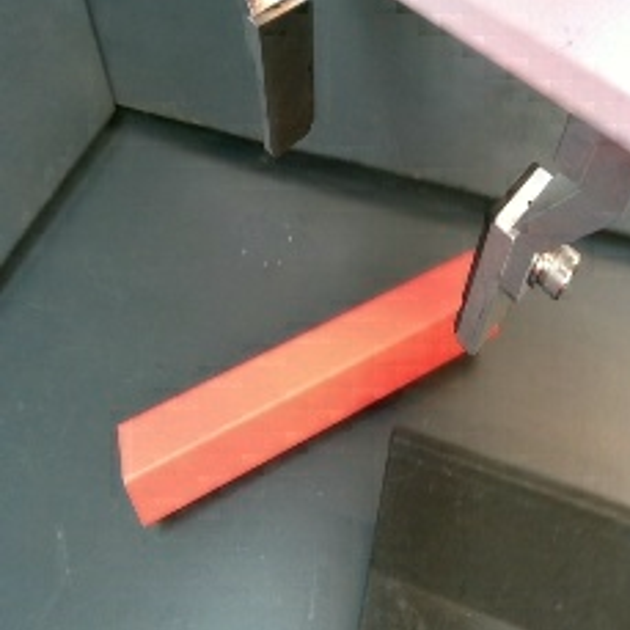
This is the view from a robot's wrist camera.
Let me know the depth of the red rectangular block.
Approx. 153 millimeters
